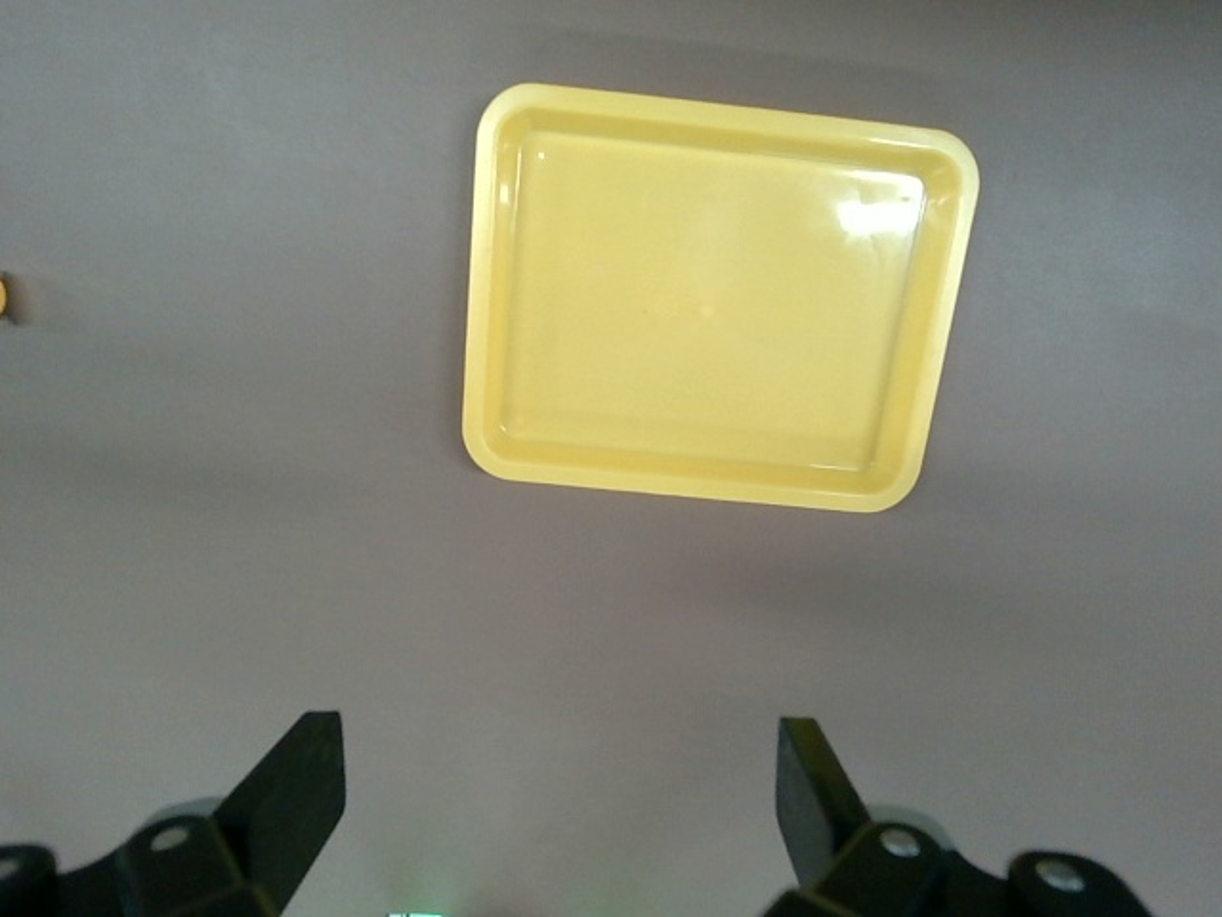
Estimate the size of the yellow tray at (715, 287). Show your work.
Physical span ≈ 33.2 cm
Opposite edges: (470, 275), (948, 328)
Span in the image = √((948 − 470)² + (328 − 275)²) = 481 px
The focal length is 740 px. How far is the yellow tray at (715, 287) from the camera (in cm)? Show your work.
Depth = focal length × physical span / span in the image = 740 × 33.2 / 481 = 51.1 cm
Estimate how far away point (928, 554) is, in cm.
58.7
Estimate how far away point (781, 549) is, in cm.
58.4
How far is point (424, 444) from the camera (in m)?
0.558
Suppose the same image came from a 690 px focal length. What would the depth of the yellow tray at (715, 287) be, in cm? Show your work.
Depth = focal length × physical span / span in the image = 690 × 33.2 / 481 = 47.6 cm
